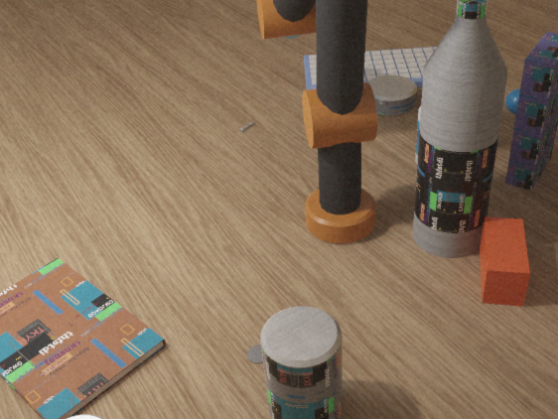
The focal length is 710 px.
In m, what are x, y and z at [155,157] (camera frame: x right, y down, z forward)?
(-0.191, -0.080, 1.099)

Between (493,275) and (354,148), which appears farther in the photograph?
(354,148)

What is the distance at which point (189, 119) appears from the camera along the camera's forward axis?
3.884 feet

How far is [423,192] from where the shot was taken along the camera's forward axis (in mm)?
843

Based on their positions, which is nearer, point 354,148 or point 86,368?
point 86,368

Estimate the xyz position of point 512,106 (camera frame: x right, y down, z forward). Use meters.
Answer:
(0.364, -0.160, 1.111)

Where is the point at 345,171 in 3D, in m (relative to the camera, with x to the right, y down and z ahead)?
(0.080, -0.046, 0.859)

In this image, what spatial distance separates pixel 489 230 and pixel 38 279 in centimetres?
54.6

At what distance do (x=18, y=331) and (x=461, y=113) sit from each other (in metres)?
0.55

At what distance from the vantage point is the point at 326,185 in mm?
880

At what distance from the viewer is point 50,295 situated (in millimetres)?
850

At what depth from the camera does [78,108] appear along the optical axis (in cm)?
123.8

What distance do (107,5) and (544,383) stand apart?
1283 millimetres

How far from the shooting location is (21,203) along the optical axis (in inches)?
40.35

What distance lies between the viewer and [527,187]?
971mm

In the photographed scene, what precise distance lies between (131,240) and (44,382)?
246mm

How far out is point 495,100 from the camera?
0.75m

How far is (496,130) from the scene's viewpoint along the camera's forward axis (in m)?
0.78

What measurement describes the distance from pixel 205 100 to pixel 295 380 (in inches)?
27.73

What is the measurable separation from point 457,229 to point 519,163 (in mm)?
179
